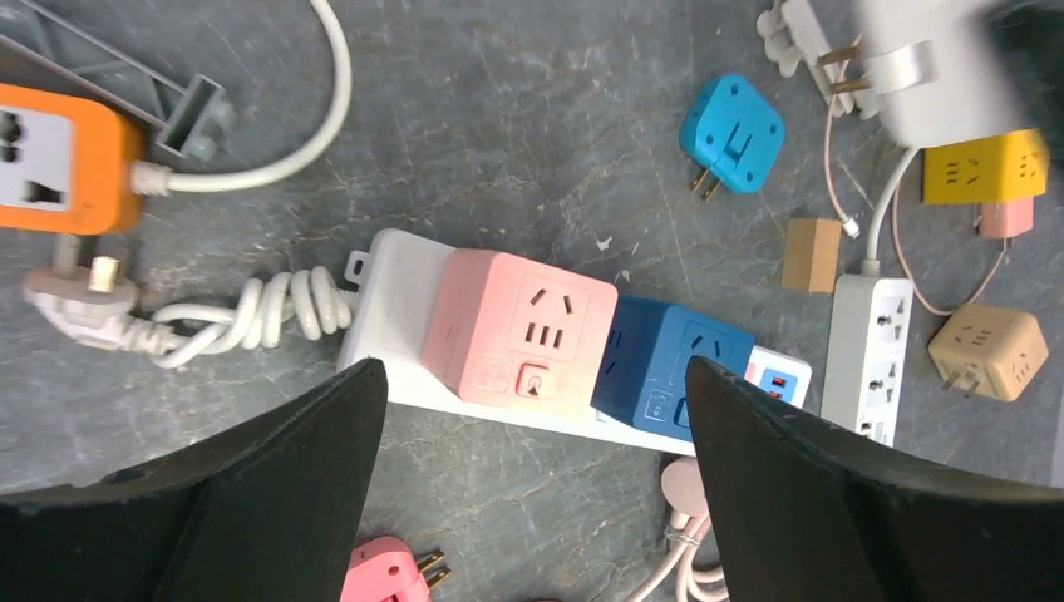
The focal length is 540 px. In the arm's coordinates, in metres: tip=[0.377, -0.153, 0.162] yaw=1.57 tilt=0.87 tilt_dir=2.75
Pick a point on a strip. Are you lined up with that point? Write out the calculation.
Strip: at (389, 301)
Spot straight below the gripper: (466, 337)
Gap right in the image ≈ -0.020 m
Gap up in the image ≈ 0.011 m
Image right, in the arm's axes = (cos(yaw), sin(yaw)) = (cos(1.57), sin(1.57)) = (0.001, 1.000)
Image up, in the arm's axes = (-sin(yaw), cos(yaw)) = (-1.000, 0.001)
Move = gap right * image right + gap up * image up = -0.020 * (0.001, 1.000) + 0.011 * (-1.000, 0.001) = (-0.011, -0.020) m
Target = tip + move = (0.377, -0.153) + (-0.011, -0.020) = (0.366, -0.173) m
Length of the move = sqrt((-0.011)^2 + (-0.020)^2) = 0.023 m
Lined up (within 0.02 m)? 0.023 >= 0.02, so no
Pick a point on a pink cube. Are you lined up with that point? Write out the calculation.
Pink cube: at (521, 326)
Spot straight below the gripper: (466, 337)
Gap right in the image ≈ 0.021 m
Gap up in the image ≈ 0.004 m
Image right, in the arm's axes = (cos(yaw), sin(yaw)) = (cos(1.57), sin(1.57)) = (0.001, 1.000)
Image up, in the arm's axes = (-sin(yaw), cos(yaw)) = (-1.000, 0.001)
Move = gap right * image right + gap up * image up = 0.021 * (0.001, 1.000) + 0.004 * (-1.000, 0.001) = (-0.004, 0.021) m
Target = tip + move = (0.377, -0.153) + (-0.004, 0.021) = (0.373, -0.132) m
Length of the move = sqrt((-0.004)^2 + 0.021^2) = 0.021 m
Lined up (within 0.02 m)? 0.021 >= 0.02, so no
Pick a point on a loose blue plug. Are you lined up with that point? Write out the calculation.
Loose blue plug: at (732, 132)
Spot straight below the gripper: (466, 337)
Gap right in the image ≈ 0.192 m
Gap up in the image ≈ 0.106 m
Image right, in the arm's axes = (cos(yaw), sin(yaw)) = (cos(1.57), sin(1.57)) = (0.001, 1.000)
Image up, in the arm's axes = (-sin(yaw), cos(yaw)) = (-1.000, 0.001)
Move = gap right * image right + gap up * image up = 0.192 * (0.001, 1.000) + 0.106 * (-1.000, 0.001) = (-0.106, 0.192) m
Target = tip + move = (0.377, -0.153) + (-0.106, 0.192) = (0.271, 0.039) m
Length of the move = sqrt((-0.106)^2 + 0.192^2) = 0.219 m
Lined up (within 0.02 m)? 0.219 >= 0.02, so no
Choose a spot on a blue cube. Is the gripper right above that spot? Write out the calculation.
Blue cube: at (665, 364)
Spot straight below the gripper: (466, 337)
Gap right in the image ≈ 0.091 m
Gap up in the image ≈ -0.018 m
Image right, in the arm's axes = (cos(yaw), sin(yaw)) = (cos(1.57), sin(1.57)) = (0.001, 1.000)
Image up, in the arm's axes = (-sin(yaw), cos(yaw)) = (-1.000, 0.001)
Move = gap right * image right + gap up * image up = 0.091 * (0.001, 1.000) + (-0.018) * (-1.000, 0.001) = (0.018, 0.091) m
Target = tip + move = (0.377, -0.153) + (0.018, 0.091) = (0.395, -0.062) m
Length of the move = sqrt(0.018^2 + 0.091^2) = 0.093 m
Lined up (within 0.02 m)? 0.093 >= 0.02, so no
